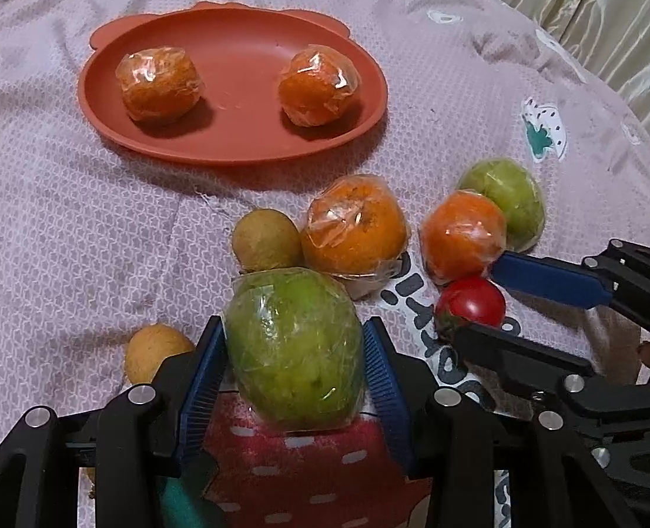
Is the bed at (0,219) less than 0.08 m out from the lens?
no
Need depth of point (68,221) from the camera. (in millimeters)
Its depth is about 115 mm.
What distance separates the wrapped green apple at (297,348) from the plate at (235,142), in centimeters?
Around 10.8 cm, point to point.
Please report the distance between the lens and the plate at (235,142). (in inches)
Roughly 6.3 in.
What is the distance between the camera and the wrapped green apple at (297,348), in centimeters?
Its depth is about 9.7 cm.
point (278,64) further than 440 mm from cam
no
